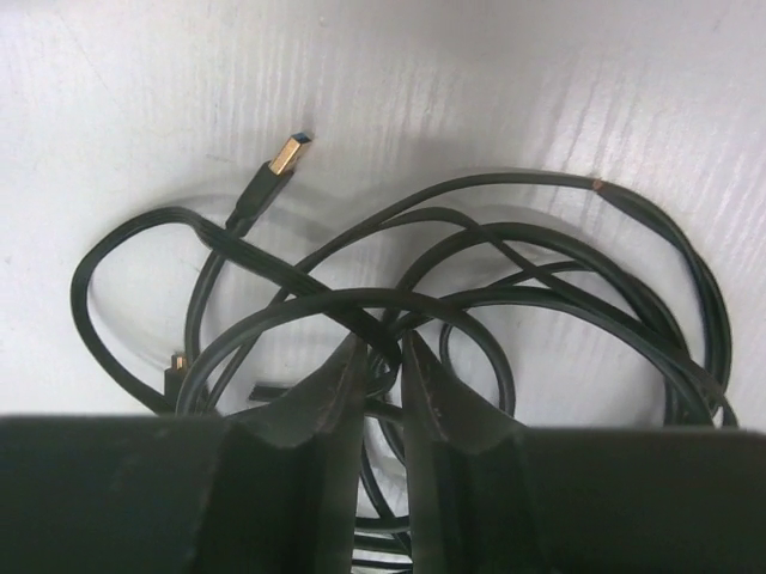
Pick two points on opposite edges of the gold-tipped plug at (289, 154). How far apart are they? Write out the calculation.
Real size ≈ 1.6 cm
Opposite edges: (274, 174), (305, 134)
Size in the image = sqrt((305 - 274)^2 + (174 - 134)^2) = 51 px
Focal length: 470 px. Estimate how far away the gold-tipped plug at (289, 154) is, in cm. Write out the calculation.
Depth = focal length * real size / size in the image = 470 * 1.6 / 51 = 14.7 cm
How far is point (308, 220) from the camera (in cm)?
16.1
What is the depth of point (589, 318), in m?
0.141
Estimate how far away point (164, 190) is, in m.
0.167
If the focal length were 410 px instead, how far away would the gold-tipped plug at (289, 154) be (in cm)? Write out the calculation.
Depth = focal length * real size / size in the image = 410 * 1.6 / 51 = 12.9 cm
